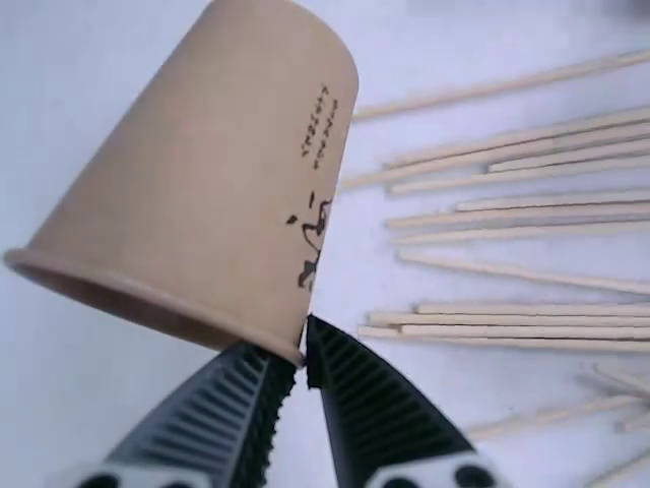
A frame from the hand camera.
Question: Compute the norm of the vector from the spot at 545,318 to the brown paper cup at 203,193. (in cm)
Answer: 19.4 centimetres.

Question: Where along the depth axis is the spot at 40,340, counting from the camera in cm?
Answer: 29.5 centimetres.

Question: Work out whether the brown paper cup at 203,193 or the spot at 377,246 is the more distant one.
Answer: The spot at 377,246.

